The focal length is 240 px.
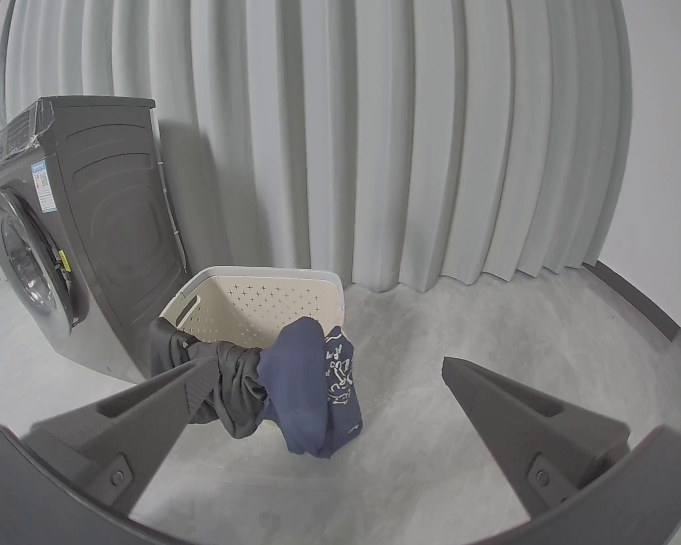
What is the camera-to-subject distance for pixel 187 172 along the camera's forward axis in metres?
0.746

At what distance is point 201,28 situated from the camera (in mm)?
472

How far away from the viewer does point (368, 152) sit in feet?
2.586

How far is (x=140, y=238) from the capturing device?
0.558 metres

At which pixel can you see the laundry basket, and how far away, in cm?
(269,300), 64.3 cm

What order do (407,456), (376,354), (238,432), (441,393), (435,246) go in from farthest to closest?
(435,246) → (376,354) → (441,393) → (407,456) → (238,432)

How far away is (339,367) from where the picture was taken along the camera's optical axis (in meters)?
0.392

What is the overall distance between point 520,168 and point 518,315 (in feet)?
2.038

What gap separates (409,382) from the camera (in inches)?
27.90

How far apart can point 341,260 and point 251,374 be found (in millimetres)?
664

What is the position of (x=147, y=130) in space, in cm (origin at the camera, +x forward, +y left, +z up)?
(51.4, 57.9, 40.9)

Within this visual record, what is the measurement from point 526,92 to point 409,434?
1252 mm

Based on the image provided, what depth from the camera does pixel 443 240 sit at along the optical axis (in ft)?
3.248

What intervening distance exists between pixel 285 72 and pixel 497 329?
1.196 meters

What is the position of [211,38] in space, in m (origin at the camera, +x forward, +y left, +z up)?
(0.488, 0.409, 0.738)

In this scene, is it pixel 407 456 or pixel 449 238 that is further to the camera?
pixel 449 238

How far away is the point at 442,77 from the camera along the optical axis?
62.3cm

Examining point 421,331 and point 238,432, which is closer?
point 238,432
